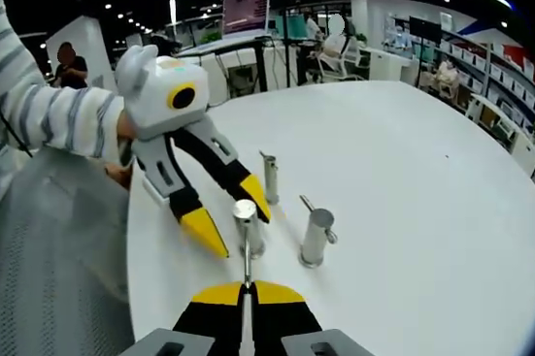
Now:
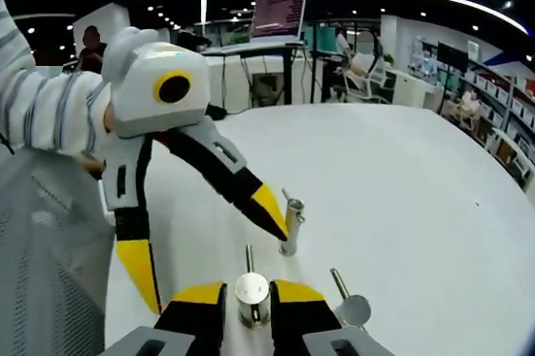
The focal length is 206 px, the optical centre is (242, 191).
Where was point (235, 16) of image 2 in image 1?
[205, 13]
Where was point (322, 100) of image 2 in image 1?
[299, 84]
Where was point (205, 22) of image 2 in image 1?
[175, 23]
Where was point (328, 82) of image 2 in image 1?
[303, 67]
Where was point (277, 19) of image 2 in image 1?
[245, 15]
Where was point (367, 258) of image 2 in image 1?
[338, 200]
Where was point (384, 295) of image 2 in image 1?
[357, 227]
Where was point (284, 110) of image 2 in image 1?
[263, 97]
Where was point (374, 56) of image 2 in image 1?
[345, 37]
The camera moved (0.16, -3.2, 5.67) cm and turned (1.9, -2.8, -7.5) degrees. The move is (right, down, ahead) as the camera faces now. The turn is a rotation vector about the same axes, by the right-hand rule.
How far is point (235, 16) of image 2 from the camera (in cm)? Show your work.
Match in image 1: (205, 13)
Lens distortion: too large to triangulate
Depth ≈ 373.7 cm
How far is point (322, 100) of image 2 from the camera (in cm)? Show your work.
Match in image 1: (299, 84)
Lens distortion: too large to triangulate
Depth ≈ 210.5 cm
